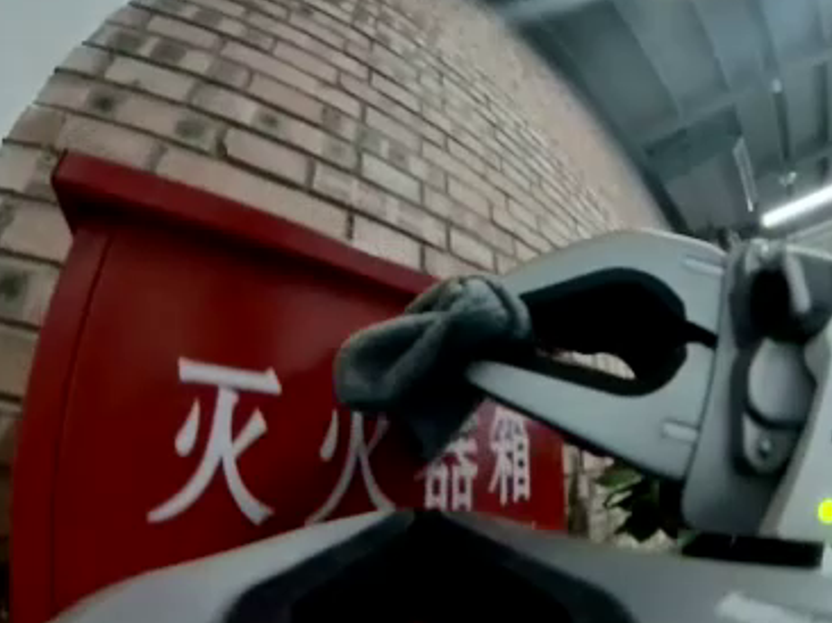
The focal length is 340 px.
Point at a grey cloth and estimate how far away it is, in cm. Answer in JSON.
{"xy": [403, 367], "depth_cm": 11.5}
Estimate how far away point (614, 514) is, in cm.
69.4
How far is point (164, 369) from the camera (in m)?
0.116
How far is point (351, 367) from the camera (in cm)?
11.7
